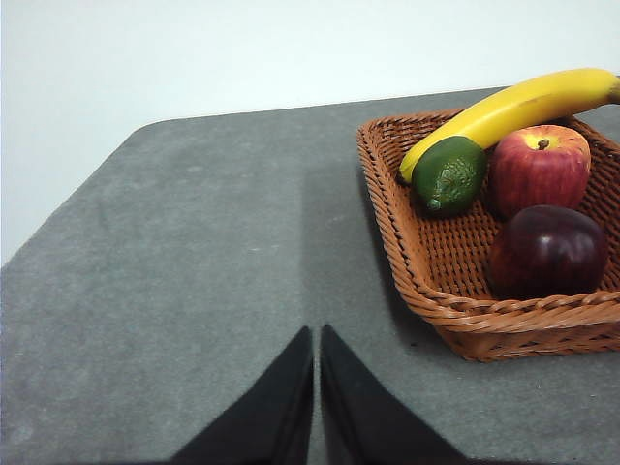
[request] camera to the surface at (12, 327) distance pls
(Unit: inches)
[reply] Roughly 12.6 inches from the viewpoint.
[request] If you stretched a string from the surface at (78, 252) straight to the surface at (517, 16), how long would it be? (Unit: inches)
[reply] Best guess: 26.0 inches.
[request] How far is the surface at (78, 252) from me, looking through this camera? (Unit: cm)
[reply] Looks like 39.6 centimeters.
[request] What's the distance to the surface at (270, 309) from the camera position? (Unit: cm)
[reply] It's about 31.1 centimeters away.
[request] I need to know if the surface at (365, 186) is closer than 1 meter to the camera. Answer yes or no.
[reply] yes
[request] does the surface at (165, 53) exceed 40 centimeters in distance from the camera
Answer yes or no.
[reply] yes
